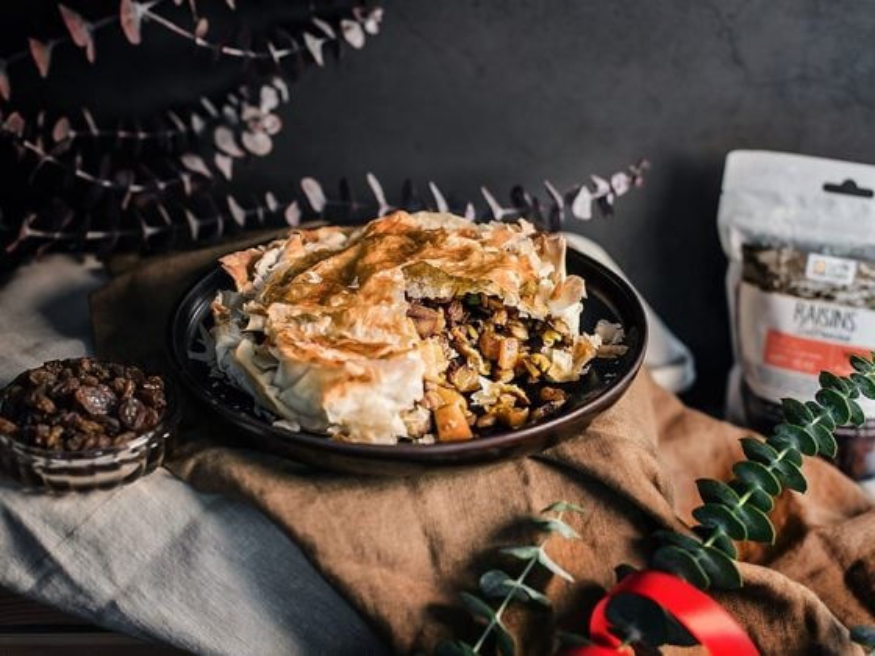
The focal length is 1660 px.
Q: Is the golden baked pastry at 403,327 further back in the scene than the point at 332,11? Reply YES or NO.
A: NO
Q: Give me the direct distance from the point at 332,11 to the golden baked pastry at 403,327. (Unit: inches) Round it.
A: 12 inches
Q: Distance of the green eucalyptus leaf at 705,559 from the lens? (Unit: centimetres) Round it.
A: 85 centimetres
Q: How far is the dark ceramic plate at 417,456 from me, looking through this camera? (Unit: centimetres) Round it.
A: 86 centimetres
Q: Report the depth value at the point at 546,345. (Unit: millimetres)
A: 964 millimetres
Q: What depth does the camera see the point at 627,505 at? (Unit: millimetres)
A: 908 millimetres
